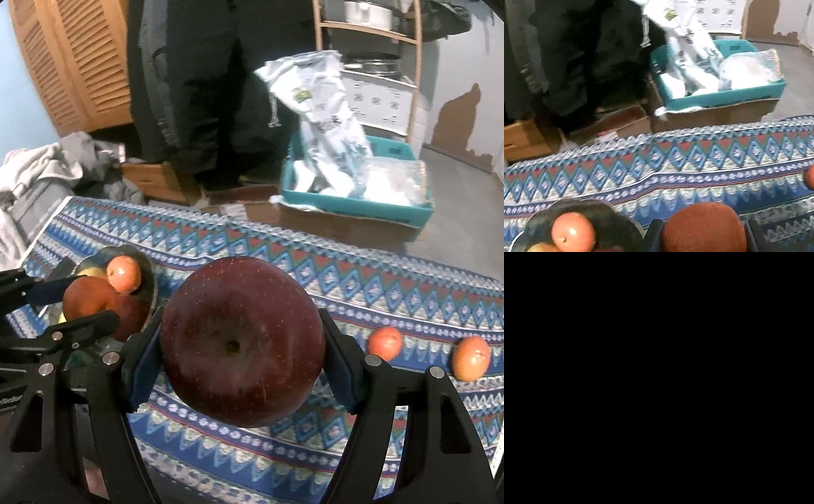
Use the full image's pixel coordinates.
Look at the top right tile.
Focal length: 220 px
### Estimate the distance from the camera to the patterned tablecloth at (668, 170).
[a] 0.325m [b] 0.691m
[a] 0.325m

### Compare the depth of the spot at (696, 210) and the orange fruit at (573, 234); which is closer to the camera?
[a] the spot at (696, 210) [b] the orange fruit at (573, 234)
[a] the spot at (696, 210)

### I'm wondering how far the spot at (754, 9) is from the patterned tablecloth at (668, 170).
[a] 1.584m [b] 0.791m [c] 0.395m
[a] 1.584m

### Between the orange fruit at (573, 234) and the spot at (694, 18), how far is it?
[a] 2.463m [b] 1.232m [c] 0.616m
[c] 0.616m

